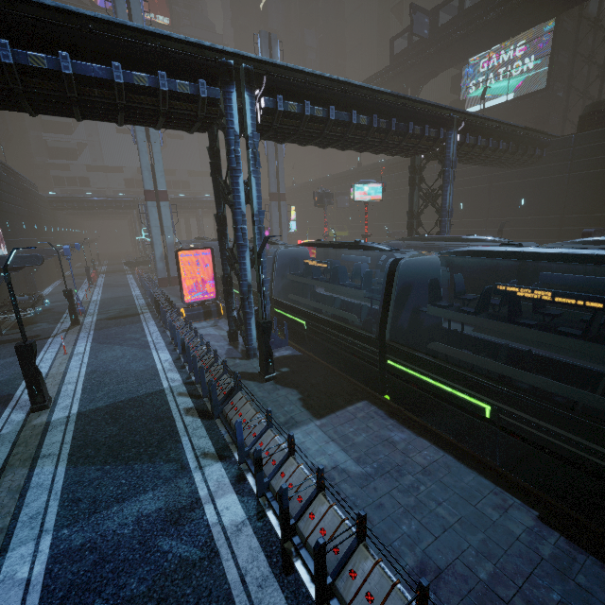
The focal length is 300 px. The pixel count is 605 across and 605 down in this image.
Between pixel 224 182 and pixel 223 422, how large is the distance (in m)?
9.78

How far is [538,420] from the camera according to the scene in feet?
20.9

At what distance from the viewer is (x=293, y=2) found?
74000 mm

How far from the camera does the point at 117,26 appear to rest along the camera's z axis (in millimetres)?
9250

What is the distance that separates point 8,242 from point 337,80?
98.8 ft

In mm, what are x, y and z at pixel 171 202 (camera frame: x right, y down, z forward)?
(-24332, -18535, 56219)

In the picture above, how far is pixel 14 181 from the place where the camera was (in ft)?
102

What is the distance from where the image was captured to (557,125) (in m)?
35.0

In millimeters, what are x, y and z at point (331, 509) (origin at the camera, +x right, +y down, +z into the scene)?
(545, 3923, 5719)

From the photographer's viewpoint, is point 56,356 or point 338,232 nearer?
point 56,356

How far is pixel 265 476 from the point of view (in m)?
7.09

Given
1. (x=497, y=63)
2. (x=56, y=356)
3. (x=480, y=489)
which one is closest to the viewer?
(x=480, y=489)

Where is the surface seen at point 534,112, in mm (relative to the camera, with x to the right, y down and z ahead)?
(25941, -21186, 33812)

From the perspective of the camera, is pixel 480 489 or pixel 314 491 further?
pixel 480 489

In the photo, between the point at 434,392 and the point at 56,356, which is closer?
the point at 434,392

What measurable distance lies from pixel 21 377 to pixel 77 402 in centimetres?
466

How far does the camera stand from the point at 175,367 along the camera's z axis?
13703 millimetres

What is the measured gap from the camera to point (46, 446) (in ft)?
29.2

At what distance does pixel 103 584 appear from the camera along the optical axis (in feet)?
17.4

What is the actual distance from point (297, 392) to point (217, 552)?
577cm

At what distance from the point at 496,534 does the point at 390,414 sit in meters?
4.02

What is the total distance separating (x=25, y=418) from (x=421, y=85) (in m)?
47.4

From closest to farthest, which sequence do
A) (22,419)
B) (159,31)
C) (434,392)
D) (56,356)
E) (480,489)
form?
(480,489) < (434,392) < (159,31) < (22,419) < (56,356)
